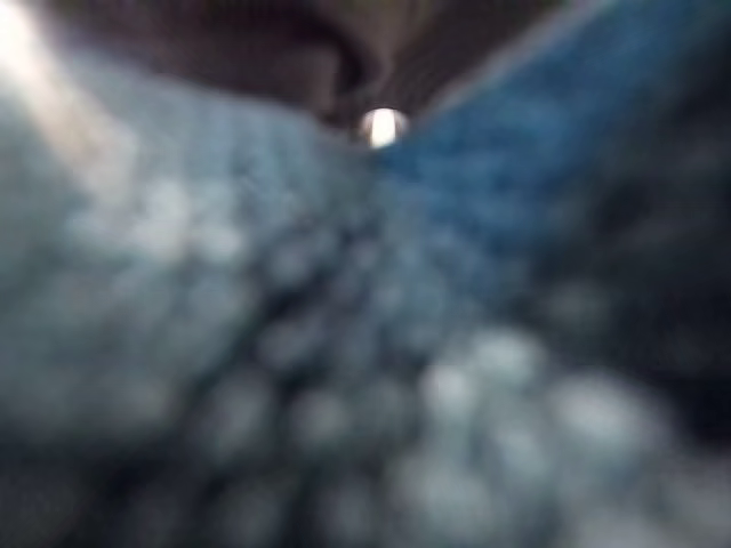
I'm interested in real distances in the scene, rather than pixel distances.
Based on this photo, what's the distance between the spot at pixel (618, 171) and the spot at pixel (565, 273)? A rough figure will do. 0.02 m
How far off is the spot at pixel (320, 359) from whoever took this picture? A rough figure will do. 0.07 m
What distance is the spot at pixel (115, 493) from the camera at? A rough figure will do. 0.06 m
The spot at pixel (422, 331) vs the spot at pixel (339, 161): is the first one nearer the camera? Write 1 for yes and 0 for no. 1
What's the distance between the spot at pixel (422, 331) and the spot at pixel (320, 359)? A rough figure will do. 0.02 m
